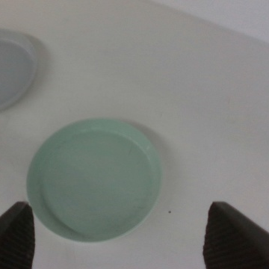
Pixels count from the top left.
Operator: Would you mind estimating how wide the green bowl at (x=95, y=179) is? Answer in cm.
Robot: 18.3
